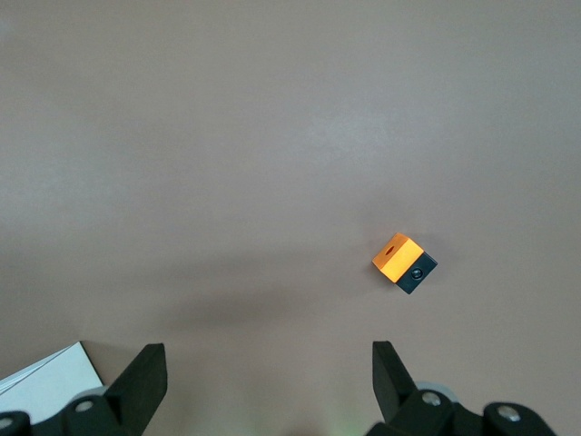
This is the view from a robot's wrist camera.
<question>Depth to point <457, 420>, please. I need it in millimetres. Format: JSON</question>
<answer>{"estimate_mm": 101}</answer>
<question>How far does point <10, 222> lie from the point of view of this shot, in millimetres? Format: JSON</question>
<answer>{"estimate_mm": 664}</answer>
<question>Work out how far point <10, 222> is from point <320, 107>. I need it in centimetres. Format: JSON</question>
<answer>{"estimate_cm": 62.4}</answer>
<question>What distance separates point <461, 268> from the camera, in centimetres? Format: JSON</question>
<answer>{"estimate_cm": 64.5}</answer>
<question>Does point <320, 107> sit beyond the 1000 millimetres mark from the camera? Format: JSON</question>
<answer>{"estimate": false}</answer>
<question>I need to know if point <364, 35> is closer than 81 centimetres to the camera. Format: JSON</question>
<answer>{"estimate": true}</answer>
